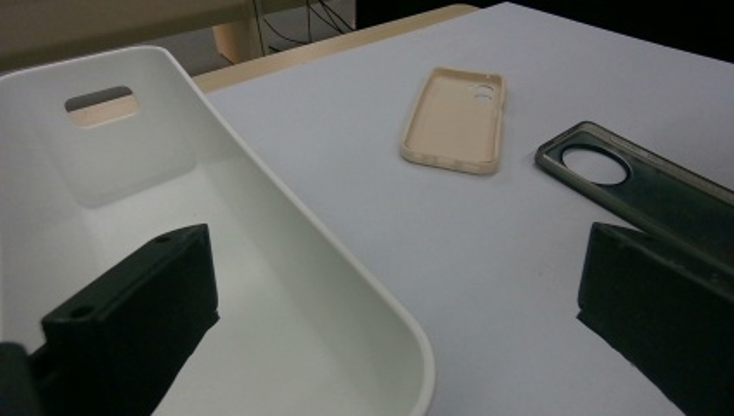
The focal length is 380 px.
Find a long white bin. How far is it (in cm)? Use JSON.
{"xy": [286, 226], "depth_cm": 16.7}
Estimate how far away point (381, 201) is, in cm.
27.9
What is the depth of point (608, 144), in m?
0.330
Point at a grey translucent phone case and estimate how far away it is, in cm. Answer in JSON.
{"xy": [641, 186], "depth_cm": 29.1}
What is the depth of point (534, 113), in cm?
37.5
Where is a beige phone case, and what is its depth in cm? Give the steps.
Pixel: (454, 118)
Edge pixels: (412, 114), (501, 127)
Span in the image = sqrt((501 - 412)^2 + (127 - 114)^2) = 90 px
Actual span ≈ 8.4 cm
Depth = focal length * actual span / span in the image = 380 * 8.4 / 90 = 35.5 cm
